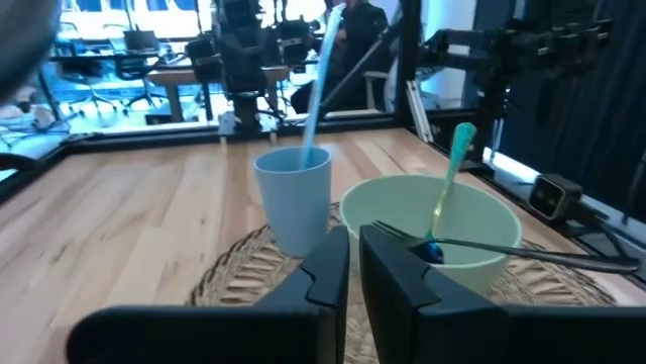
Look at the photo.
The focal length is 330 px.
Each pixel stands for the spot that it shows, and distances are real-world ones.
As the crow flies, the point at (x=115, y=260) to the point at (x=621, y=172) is 247 cm.
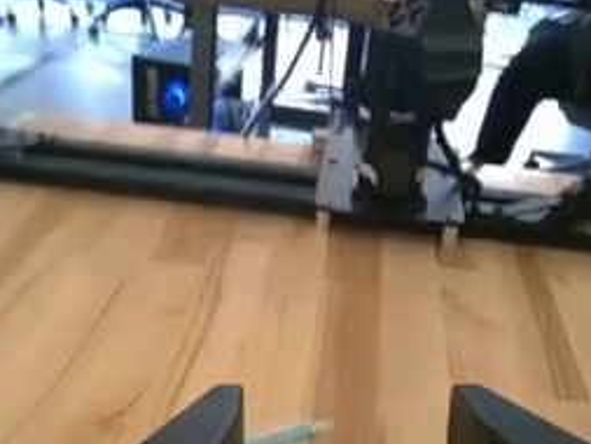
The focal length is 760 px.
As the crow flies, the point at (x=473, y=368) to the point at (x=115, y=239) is 30 cm.
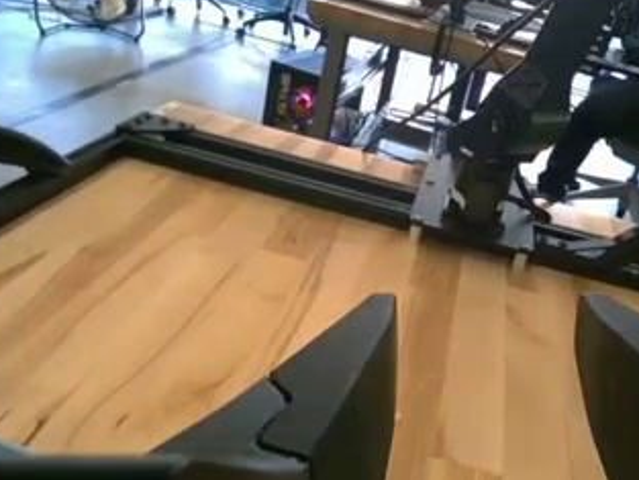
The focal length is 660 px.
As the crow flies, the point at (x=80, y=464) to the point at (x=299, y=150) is 79 cm.
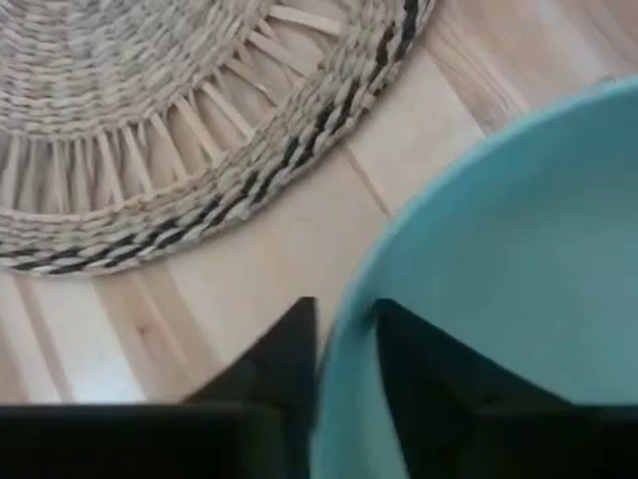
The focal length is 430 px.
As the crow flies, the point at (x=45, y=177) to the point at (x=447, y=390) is 21 cm.
